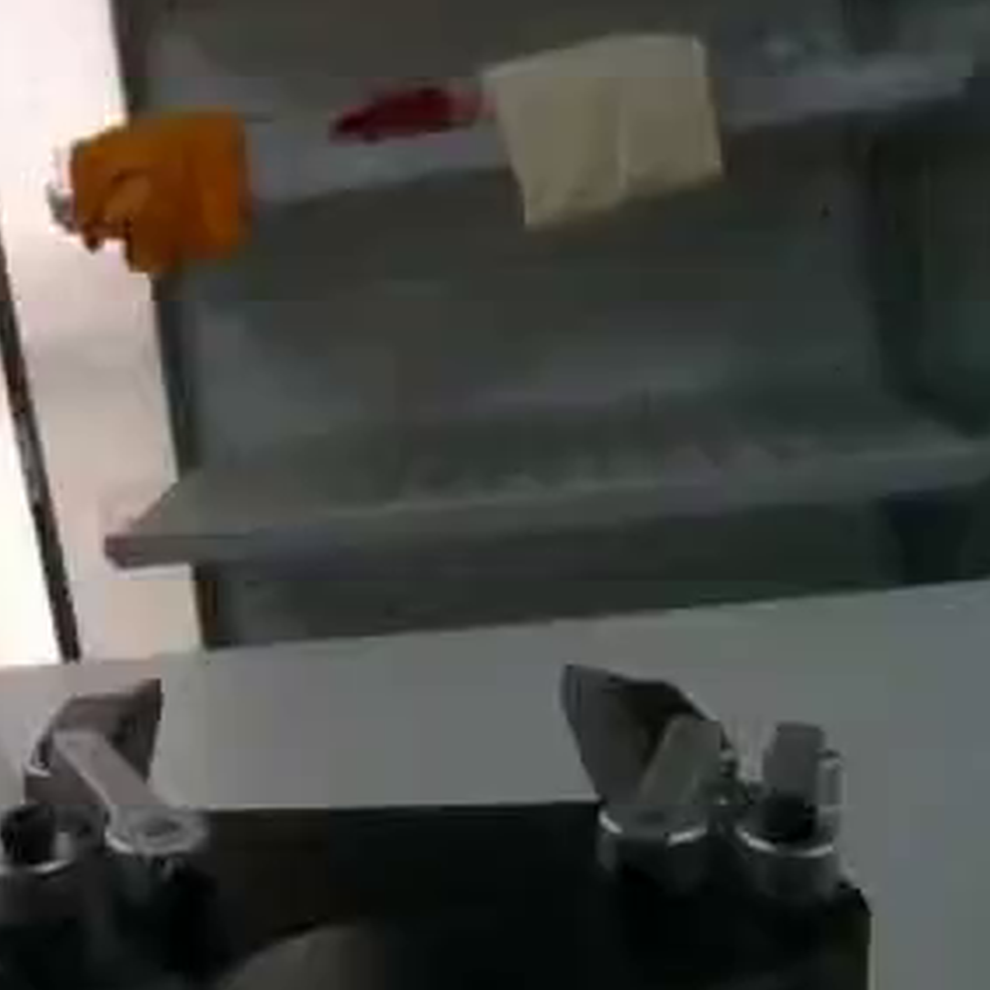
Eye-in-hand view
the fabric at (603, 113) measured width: 18.9 cm.
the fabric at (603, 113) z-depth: 107.3 cm.
